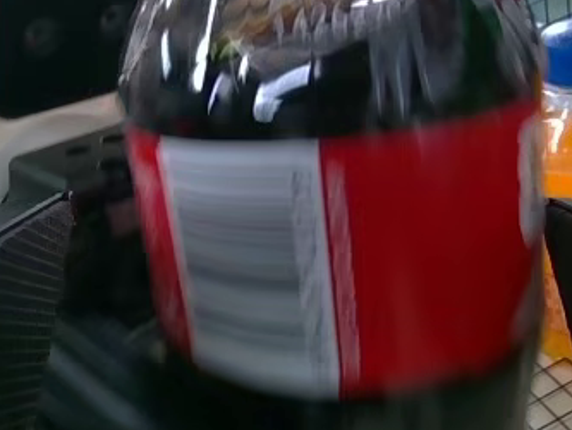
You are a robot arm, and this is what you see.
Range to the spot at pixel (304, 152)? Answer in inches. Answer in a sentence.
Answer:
Relative to the camera, the spot at pixel (304, 152) sits at a depth of 3.0 inches.
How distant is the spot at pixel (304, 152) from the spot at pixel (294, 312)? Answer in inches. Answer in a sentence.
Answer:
The spot at pixel (304, 152) lies at a distance from the spot at pixel (294, 312) of about 0.8 inches.
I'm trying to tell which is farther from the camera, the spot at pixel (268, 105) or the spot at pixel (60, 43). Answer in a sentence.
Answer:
In terms of distance to the camera, between the spot at pixel (268, 105) and the spot at pixel (60, 43) the larger belongs to the spot at pixel (60, 43).
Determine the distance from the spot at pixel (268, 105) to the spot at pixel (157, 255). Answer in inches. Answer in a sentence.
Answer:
A string stretched from the spot at pixel (268, 105) to the spot at pixel (157, 255) would measure 1.2 inches.
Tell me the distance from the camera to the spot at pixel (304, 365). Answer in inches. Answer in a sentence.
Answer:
Seen from the camera, the spot at pixel (304, 365) lies at a depth of 3.4 inches.
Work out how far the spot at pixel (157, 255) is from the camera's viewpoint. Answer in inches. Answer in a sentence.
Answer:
Measured from the camera, the spot at pixel (157, 255) is 3.7 inches away.
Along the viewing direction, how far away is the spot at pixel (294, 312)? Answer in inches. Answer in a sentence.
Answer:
In camera coordinates, the spot at pixel (294, 312) has a depth of 3.3 inches.
